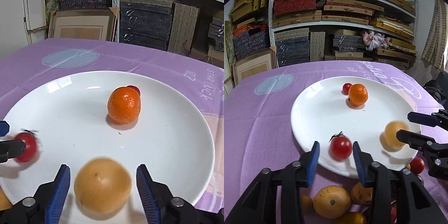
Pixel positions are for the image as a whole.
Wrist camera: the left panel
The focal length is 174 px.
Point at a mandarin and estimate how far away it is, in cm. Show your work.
Pixel: (124, 105)
Edges: (124, 86), (124, 125)
Size in pixels = 125 - 86 = 39 px
Real size ≈ 4.9 cm
Distance from the camera = focal length × real size / size in pixels = 174 × 4.9 / 39 = 21.9 cm
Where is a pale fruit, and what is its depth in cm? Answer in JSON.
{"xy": [102, 188], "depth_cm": 12.3}
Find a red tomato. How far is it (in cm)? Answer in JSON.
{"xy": [28, 148], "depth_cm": 16.8}
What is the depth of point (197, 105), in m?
0.281
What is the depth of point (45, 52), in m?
0.508
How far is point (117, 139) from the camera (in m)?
0.214
